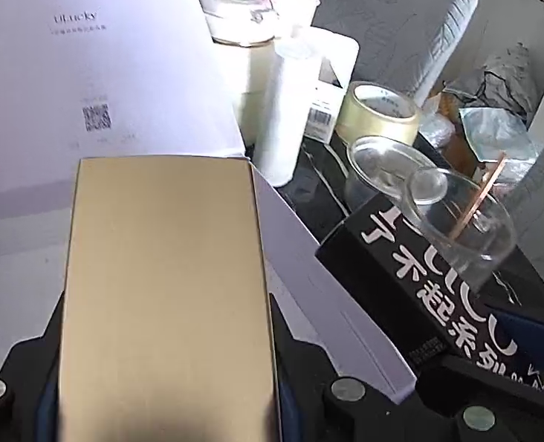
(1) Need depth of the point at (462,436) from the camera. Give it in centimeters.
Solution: Maybe 7.3 centimeters.
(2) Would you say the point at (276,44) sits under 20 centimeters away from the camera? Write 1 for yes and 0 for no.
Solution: 0
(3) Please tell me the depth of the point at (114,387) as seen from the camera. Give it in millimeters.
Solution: Depth: 81 millimeters.
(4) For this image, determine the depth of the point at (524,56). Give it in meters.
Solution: Roughly 1.800 meters.
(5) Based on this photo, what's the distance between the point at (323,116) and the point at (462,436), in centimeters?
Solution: About 44.8 centimeters.
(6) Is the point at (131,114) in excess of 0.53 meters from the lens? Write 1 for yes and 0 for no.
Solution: 0
